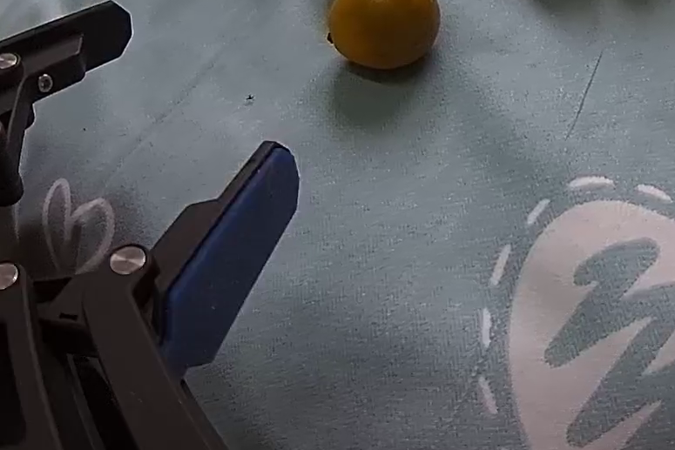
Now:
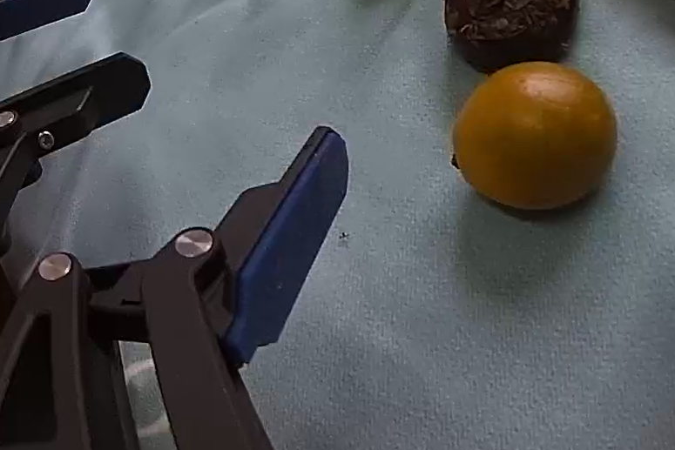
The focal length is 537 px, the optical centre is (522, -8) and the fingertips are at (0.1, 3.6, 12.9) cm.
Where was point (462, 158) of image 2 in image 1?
[334, 33]
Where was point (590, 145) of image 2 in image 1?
[418, 12]
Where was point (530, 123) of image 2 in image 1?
out of view
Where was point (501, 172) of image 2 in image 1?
[359, 38]
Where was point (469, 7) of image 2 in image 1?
out of view
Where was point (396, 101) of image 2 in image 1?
[290, 16]
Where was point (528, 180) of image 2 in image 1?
[376, 40]
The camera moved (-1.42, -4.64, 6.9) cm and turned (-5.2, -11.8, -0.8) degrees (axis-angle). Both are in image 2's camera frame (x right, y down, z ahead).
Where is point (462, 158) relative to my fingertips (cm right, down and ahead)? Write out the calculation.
Match in image 1: (334, 33)
Lens distortion: small
Without the rotation = (334, 33) rotated by (5.2, 11.8, 0.8) degrees = (452, -19)
Disparity in y = -19 - 158 = -177 px
Pixels from centre = -19 - (-8) = -11 px
Depth = (focal length × move down - pixels from centre × move ahead) / disparity = (537 × (-4.64) - (-11) × 6.9) / (-177) = (-2491.68 - (-75.9)) / (-177) = -2415.78 / (-177) = 13.6 cm
Right of the camera ≈ -1.6 cm
Down from the camera ≈ 4.4 cm
From the fingertips = (right, down, depth) - fingertips = (-1.6, 4.4, 13.6) - (0.1, 3.6, 12.9) = (-1.7, 0.8, 0.7) cm
Between the fingers? yes
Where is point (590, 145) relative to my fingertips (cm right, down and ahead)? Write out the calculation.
Match in image 1: (418, 12)
Lens distortion: small
Without the rotation = (418, 12) rotated by (5.2, 11.8, 0.8) degrees = (530, -38)
Disparity in y = -38 - 145 = -183 px
Pixels from centre = -38 - (-8) = -30 px
Depth = (focal length × move down - pixels from centre × move ahead) / disparity = (537 × (-4.64) - (-30) × 6.9) / (-183) = (-2491.68 - (-207)) / (-183) = -2284.68 / (-183) = 12.5 cm
Right of the camera = (x - centre x) × depth / focal length = (590 - 522) × 12.5 / 537 = 1.6 cm
Down from the camera = (y - centre y) × depth / focal length = (145 - (-8)) × 12.5 / 537 = 3.6 cm
From the fingertips = (right, down, depth) - fingertips = (1.6, 3.6, 12.5) - (0.1, 3.6, 12.9) = (1.5, 0.0, -0.4) cm
Between the fingers? yes
